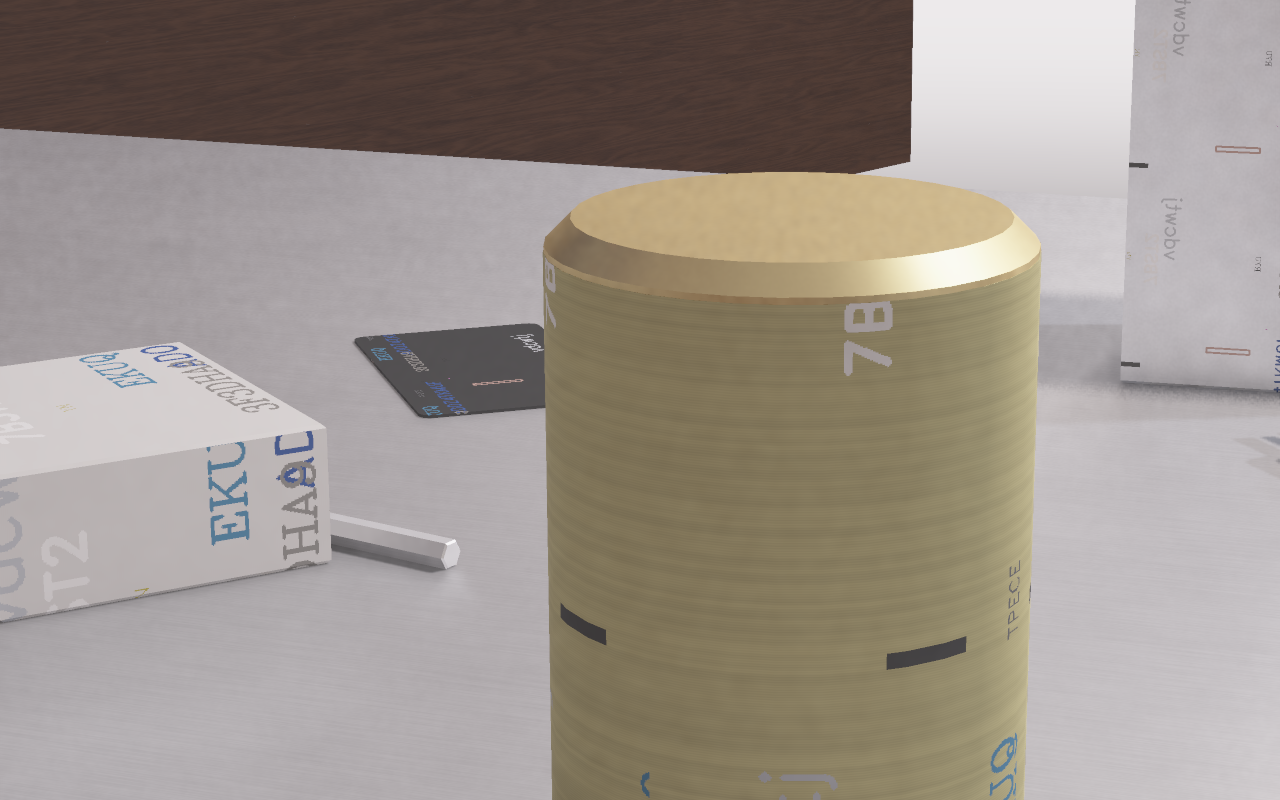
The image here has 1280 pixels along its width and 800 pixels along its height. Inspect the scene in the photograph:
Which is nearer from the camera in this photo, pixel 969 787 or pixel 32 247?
pixel 969 787

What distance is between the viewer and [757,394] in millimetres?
385

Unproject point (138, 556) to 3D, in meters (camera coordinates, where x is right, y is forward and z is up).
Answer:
(-0.104, 0.579, -0.032)

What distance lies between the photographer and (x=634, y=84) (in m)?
5.392

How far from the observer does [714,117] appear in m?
5.575

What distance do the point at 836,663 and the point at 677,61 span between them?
512.1 cm

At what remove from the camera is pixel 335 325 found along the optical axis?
807 mm

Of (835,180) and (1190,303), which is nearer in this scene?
(835,180)

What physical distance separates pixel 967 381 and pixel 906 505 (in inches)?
0.77

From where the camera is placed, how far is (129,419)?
59.8 centimetres

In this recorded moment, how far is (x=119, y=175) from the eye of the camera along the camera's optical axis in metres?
1.030

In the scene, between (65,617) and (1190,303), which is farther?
(1190,303)

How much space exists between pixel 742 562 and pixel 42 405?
26.3cm

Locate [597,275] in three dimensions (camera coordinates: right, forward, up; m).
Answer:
(-0.006, 0.394, 0.018)

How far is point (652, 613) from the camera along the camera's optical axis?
0.400 m

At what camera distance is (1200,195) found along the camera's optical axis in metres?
0.720

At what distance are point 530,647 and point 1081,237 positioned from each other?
0.412 meters

